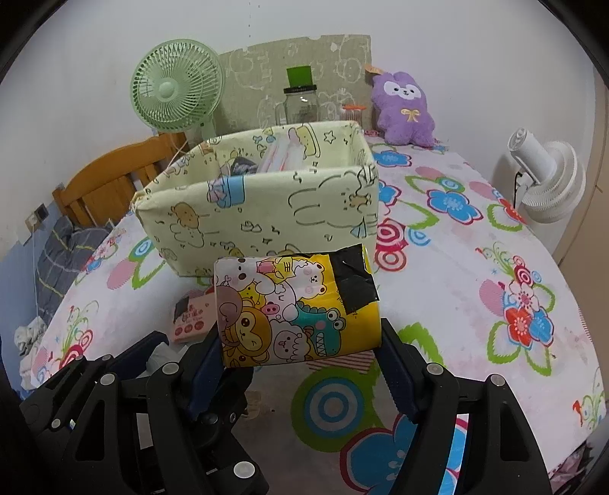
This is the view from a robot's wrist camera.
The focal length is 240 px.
<question>how far the floral sheet at pixel 470,289 from the green fan at pixel 178,79
Measure in millimetres. Answer in a sentence.</question>
<answer>The green fan at pixel 178,79 lies at a distance from the floral sheet at pixel 470,289 of about 543 millimetres.</answer>
<question>Determine whether the yellow cartoon tissue pack at pixel 290,308 is wider than 100 millimetres.</question>
<answer>no</answer>
<question>How far does the camera sit from the green fan? Measure in millimetres. Answer in a sentence.</question>
<answer>By my estimate, the green fan is 295 millimetres from the camera.</answer>
<question>Camera-to-yellow cartoon tissue pack at pixel 290,308 range? Measure in millimetres. Answer in a sentence.</question>
<answer>The depth of the yellow cartoon tissue pack at pixel 290,308 is 99 millimetres.</answer>
<question>Need the closer of the floral sheet at pixel 470,289 and the purple plush to the camera. Answer in a sentence.</question>
<answer>Out of the floral sheet at pixel 470,289 and the purple plush, closest to the camera is the floral sheet.</answer>
